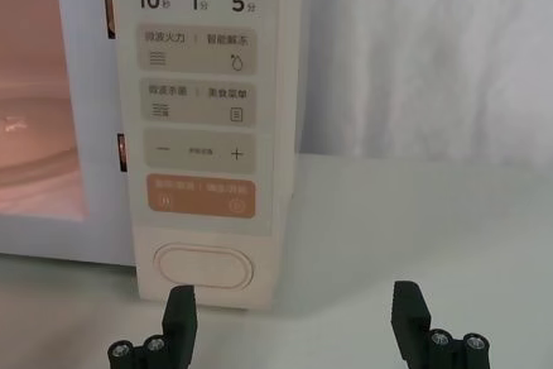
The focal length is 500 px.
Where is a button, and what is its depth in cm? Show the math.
Location: (205, 271)
Edge pixels: (154, 263), (253, 270)
Span in pixels = sqrt((253 - 154)^2 + (270 - 263)^2) = 99 px
True span ≈ 5.8 cm
Depth = focal length * true span / span in pixels = 500 * 5.8 / 99 = 29.3 cm
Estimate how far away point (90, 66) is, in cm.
24.8
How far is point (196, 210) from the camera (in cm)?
27.2
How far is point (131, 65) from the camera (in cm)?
24.5
